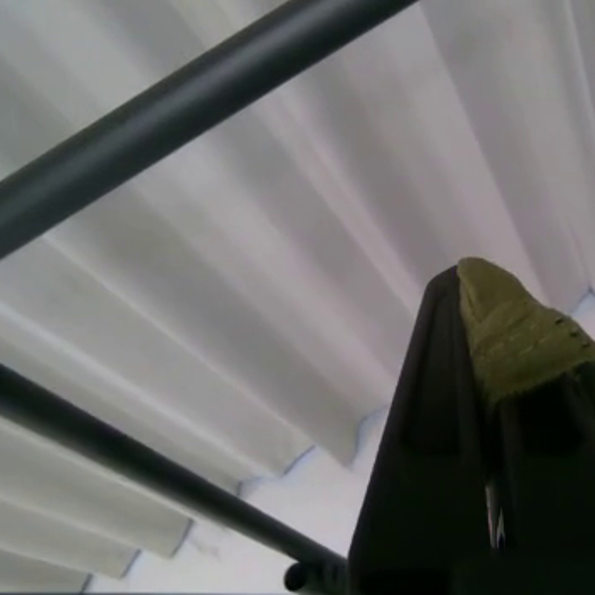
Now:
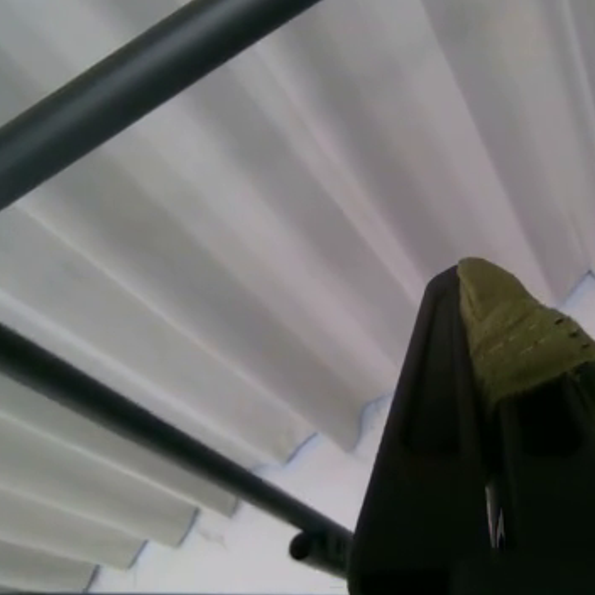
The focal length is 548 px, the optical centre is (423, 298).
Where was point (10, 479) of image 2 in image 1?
[5, 488]
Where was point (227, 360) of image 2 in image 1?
[225, 373]
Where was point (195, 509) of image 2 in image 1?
[189, 520]
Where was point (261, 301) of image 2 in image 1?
[261, 315]
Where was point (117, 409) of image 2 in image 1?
[115, 445]
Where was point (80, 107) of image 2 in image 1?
[85, 161]
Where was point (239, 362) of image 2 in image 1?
[237, 375]
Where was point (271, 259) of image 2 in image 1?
[272, 273]
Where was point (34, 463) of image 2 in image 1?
[29, 473]
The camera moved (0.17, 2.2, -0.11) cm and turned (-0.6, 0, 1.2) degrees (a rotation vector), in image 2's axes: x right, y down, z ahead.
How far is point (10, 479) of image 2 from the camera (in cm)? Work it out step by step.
Match in image 1: (5, 488)
Lens distortion: too large to triangulate
Depth ~ 111.4 cm
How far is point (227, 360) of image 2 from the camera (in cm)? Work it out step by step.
Match in image 1: (225, 373)
Lens distortion: small
Corrected for the turn = (225, 373) rotated by (0.6, 0, -1.2) degrees = (227, 371)
Parallax in y = 371 - 360 = 11 px
Pixels from centre = 371 - 298 = 73 px
Depth = (focal length * move down - pixels from centre * move ahead) / parallax = (548 * 2.2 - 73 * (-0.11)) / 11 = (1205.6 - (-8.03)) / 11 = 1213.63 / 11 = 110.3 cm
